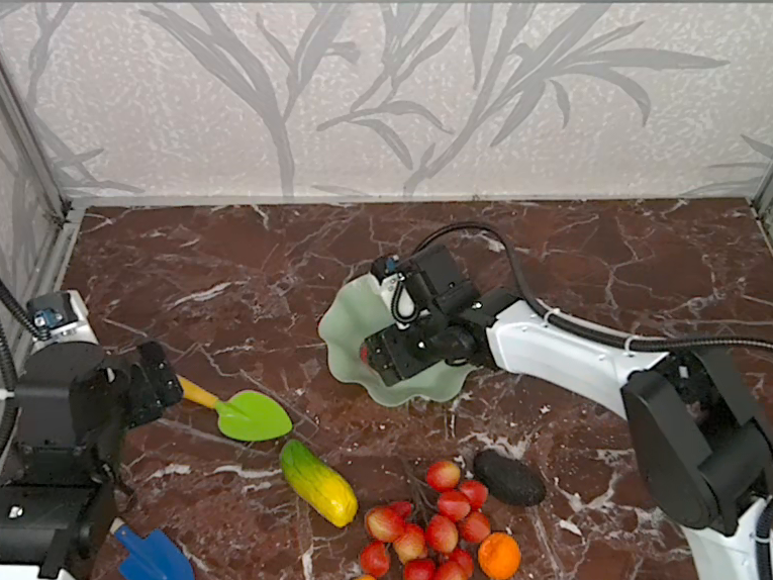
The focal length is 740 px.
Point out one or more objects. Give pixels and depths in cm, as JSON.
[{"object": "green yellow fake mango", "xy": [320, 487], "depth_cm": 88.2}, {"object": "dark fake avocado", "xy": [511, 480], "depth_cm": 88.3}, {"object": "small orange fake tangerine", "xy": [499, 556], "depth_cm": 83.5}, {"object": "blue toy shovel", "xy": [154, 561], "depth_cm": 85.7}]
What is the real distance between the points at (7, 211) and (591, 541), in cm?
95.6
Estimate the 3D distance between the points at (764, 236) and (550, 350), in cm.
75.4
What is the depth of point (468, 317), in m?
0.739
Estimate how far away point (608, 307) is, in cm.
110.9
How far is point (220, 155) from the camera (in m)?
1.210
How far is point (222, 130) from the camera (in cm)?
116.7
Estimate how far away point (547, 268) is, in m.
1.154
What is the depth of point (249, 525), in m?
0.896
